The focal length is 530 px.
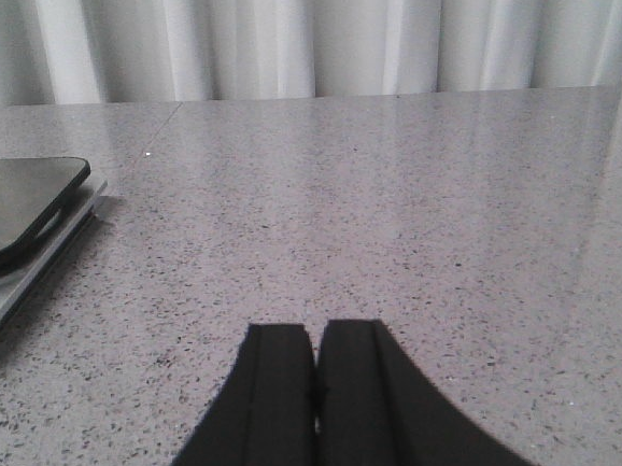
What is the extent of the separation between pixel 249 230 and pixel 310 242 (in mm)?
45

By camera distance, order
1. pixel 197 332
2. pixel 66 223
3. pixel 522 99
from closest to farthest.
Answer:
pixel 197 332
pixel 66 223
pixel 522 99

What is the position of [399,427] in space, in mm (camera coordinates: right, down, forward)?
(12, 27, 76)

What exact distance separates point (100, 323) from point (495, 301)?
20.1 cm

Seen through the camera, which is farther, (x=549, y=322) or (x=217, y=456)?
(x=549, y=322)

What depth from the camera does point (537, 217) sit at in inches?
14.19

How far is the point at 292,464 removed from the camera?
7.0 cm

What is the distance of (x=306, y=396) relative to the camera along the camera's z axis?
3.34 inches

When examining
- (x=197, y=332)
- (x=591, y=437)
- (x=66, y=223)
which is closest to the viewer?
(x=591, y=437)

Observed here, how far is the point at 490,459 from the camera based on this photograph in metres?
0.067

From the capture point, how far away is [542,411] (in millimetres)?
213

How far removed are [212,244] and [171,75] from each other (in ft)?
1.377

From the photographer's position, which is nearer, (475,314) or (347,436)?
(347,436)

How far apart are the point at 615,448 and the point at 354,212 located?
0.707 feet

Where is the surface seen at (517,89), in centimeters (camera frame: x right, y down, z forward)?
(26.3, -18.3, 68.1)

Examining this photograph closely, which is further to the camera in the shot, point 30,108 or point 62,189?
point 30,108

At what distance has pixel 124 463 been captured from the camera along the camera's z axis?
195 mm

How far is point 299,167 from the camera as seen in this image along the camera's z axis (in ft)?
1.501

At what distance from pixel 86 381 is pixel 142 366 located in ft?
0.077

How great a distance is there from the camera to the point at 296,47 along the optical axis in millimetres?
655

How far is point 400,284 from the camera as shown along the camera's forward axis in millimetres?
293

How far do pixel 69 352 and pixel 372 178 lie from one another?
0.264 metres

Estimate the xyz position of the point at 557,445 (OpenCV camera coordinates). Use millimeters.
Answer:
(90, 77, 199)
